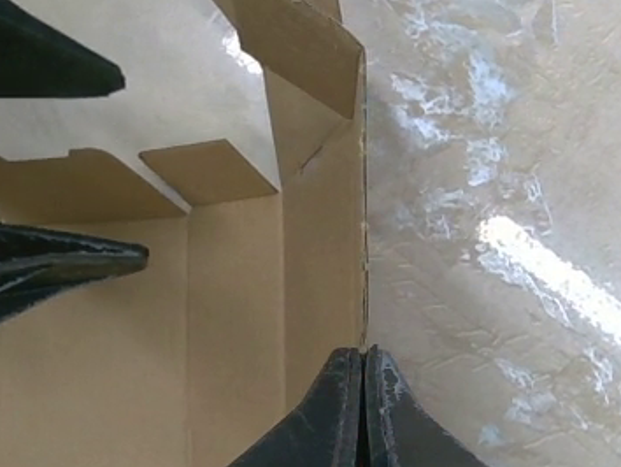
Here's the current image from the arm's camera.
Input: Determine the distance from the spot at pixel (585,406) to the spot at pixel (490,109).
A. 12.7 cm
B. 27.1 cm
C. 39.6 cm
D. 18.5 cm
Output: A
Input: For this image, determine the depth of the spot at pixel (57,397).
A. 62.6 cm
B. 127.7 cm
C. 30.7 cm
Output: C
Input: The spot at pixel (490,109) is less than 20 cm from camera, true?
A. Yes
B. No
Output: B
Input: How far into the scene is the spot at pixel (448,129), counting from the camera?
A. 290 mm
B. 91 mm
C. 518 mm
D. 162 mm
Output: A
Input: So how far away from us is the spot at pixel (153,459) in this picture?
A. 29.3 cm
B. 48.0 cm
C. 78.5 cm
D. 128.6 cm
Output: A
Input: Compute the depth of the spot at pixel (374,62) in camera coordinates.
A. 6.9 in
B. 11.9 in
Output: B
